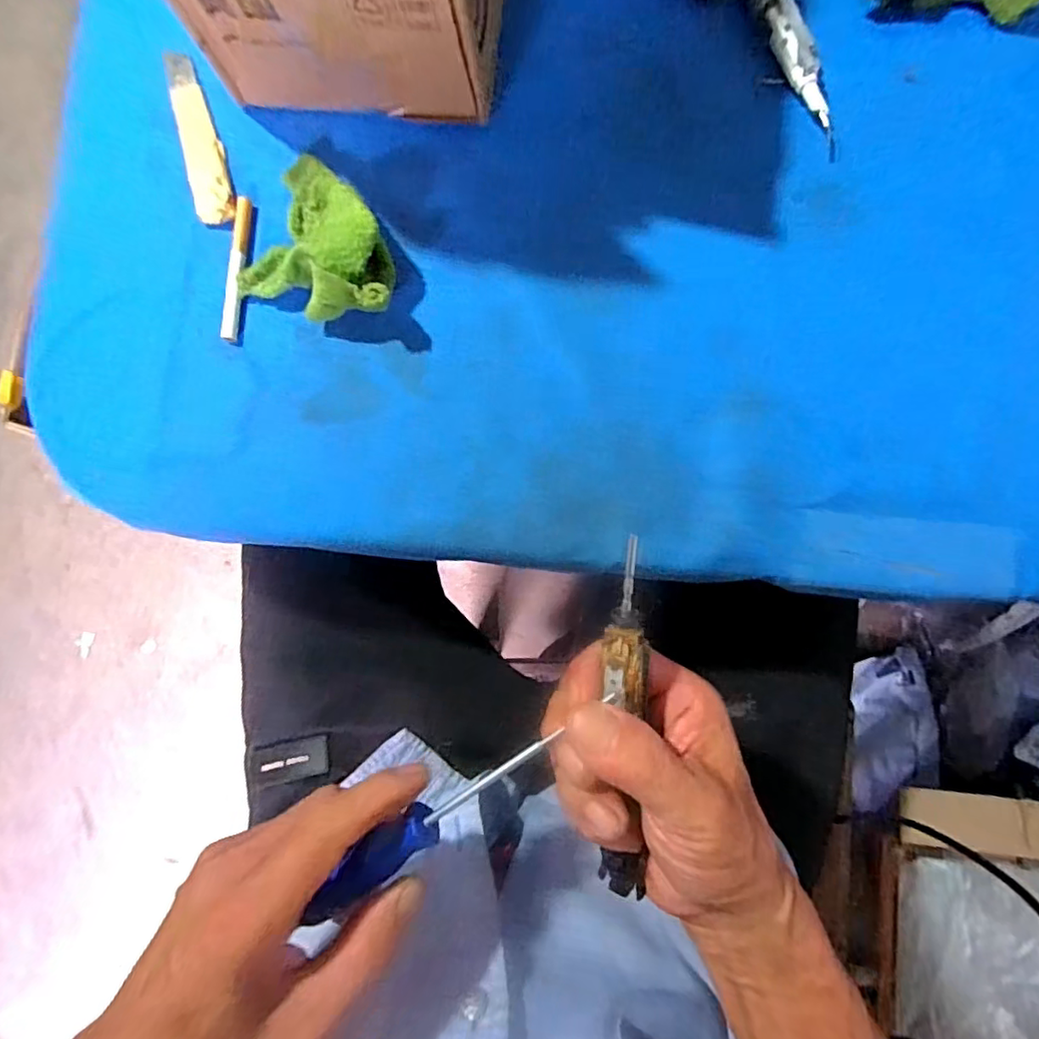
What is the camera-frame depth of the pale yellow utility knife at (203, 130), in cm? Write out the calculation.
Opposite edges: (181, 53), (220, 227)
Physical span parallel to the image plane ≈ 10.6 cm
Span in the image = sqrt((220 - 181)^2 + (227 - 53)^2) = 178 px
Focal length ≈ 590 px
Distance = focal length * physical span / span in the image = 590 * 10.6 / 178 = 35.1 cm
